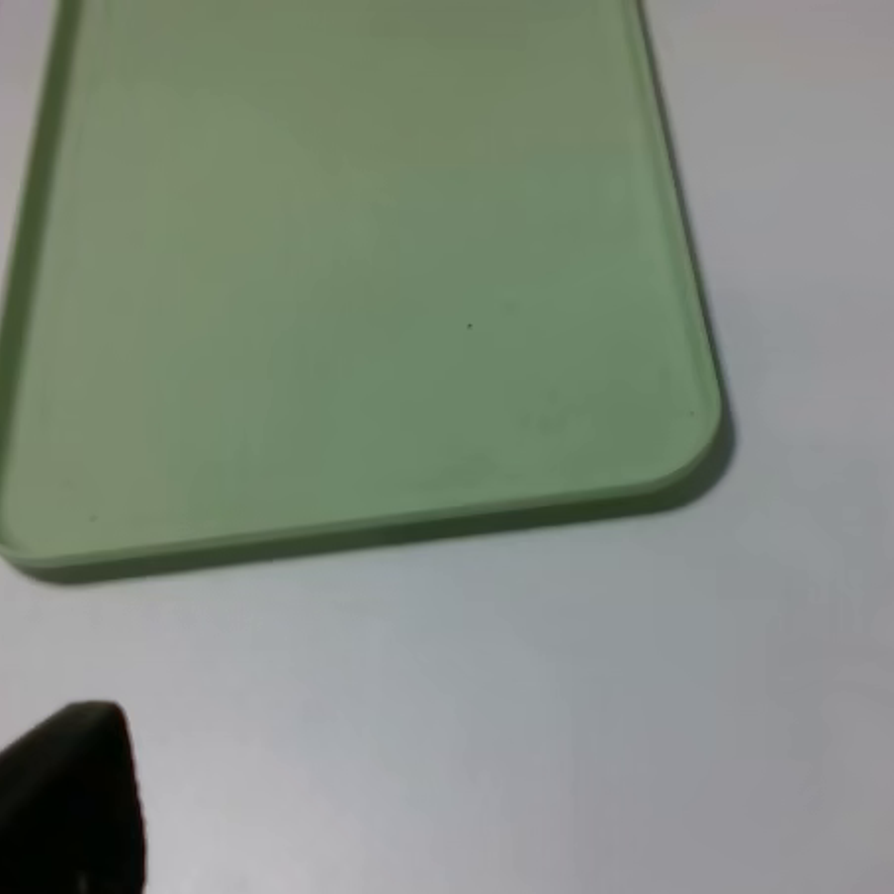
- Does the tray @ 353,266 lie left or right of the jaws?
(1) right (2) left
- 2
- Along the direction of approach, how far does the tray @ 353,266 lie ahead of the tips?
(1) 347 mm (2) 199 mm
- 1
